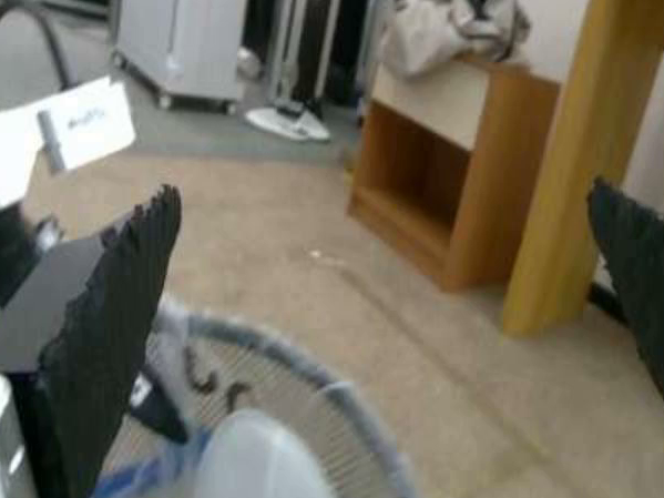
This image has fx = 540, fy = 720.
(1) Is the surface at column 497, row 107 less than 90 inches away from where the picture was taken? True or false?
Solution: true
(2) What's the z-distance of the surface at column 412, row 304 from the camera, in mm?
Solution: 1260 millimetres, roughly.
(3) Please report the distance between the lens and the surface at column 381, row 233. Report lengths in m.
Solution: Maybe 1.564 metres.
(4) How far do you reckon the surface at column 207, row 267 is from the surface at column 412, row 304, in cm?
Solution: 46.9 centimetres or so.
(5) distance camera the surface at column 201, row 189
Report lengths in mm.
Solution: Around 1527 millimetres.
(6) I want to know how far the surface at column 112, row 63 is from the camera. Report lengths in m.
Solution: Approximately 2.397 metres.
